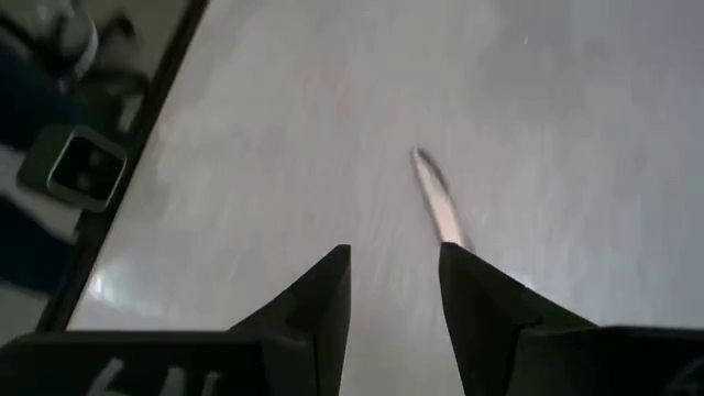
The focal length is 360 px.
- I want to know how far the point at <172, 179> is from the camera.
1) 26.6 cm
2) 65.5 cm
3) 41.8 cm
- 1) 26.6 cm
- Which has more distance from the camera: the point at <463, 221> or the point at <138, 128>?
1) the point at <138, 128>
2) the point at <463, 221>
- 1) the point at <138, 128>
- The point at <685, 103> is how far from the camera?
1) 22.6 cm
2) 6.7 cm
3) 12.3 cm
- 1) 22.6 cm
